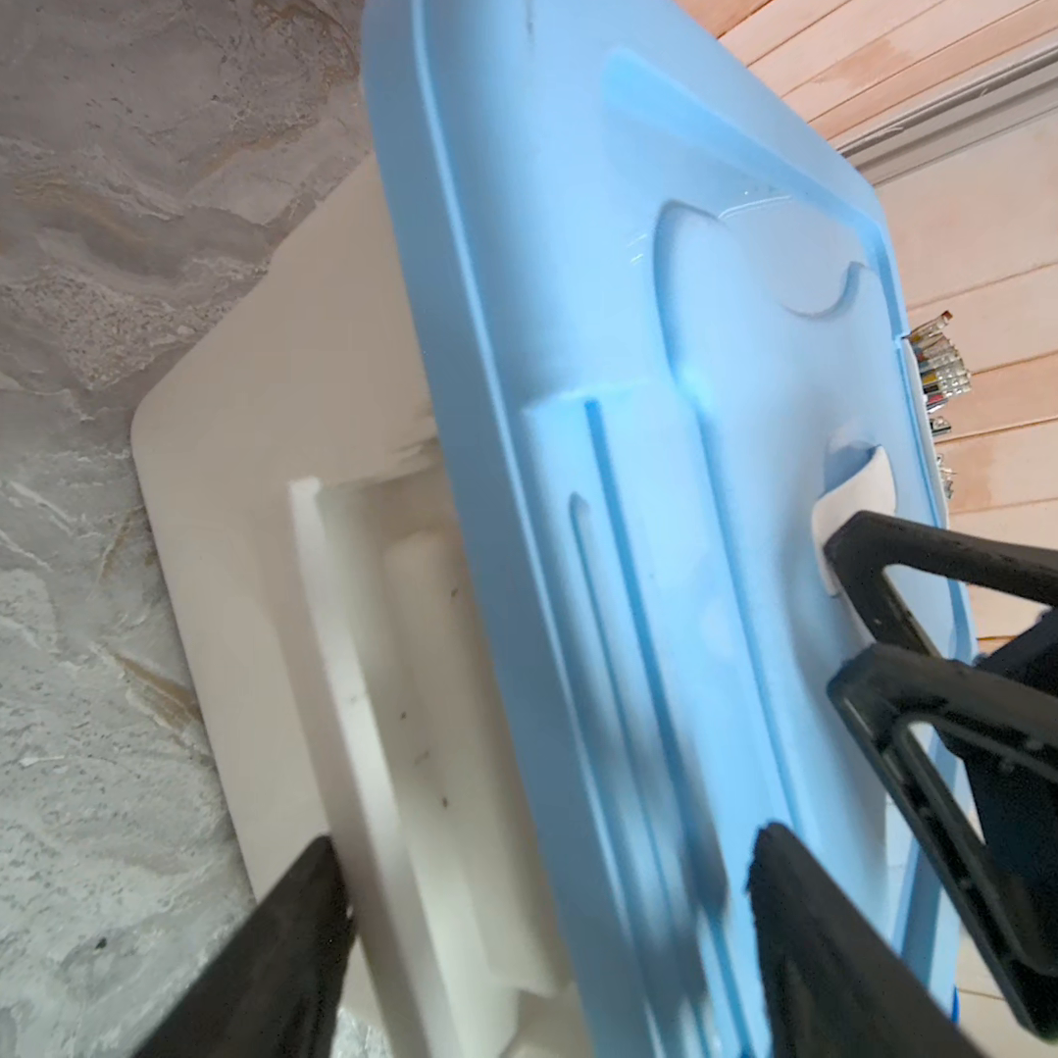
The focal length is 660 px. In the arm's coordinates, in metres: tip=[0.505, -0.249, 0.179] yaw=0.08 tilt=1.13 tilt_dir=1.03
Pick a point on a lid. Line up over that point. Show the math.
Lid: pixel (650, 263)
Where the gripper would land: (543, 870)
Gap right in the picture ≈ 0.003 m
Gap up in the picture ≈ 0.090 m
Picture right, in the arm's axes = (cos(yaw), sin(yaw)) = (cos(0.08), sin(0.08)) = (0.997, 0.080)
Picture up, in the arm's axes = (-sin(yaw), cos(yaw)) = (-0.080, 0.997)
Move = gap right · picture right + gap up · picture up = 0.003 · (0.997, 0.080) + 0.090 · (-0.080, 0.997) = (-0.004, 0.090) m
Target = tip + move = (0.505, -0.249) + (-0.004, 0.090) = (0.501, -0.159) m
Distance to move = √((-0.004)² + 0.090²) = 0.090 m
Lined up before moving (within 0.02 m)? 0.090 ≥ 0.02, so no
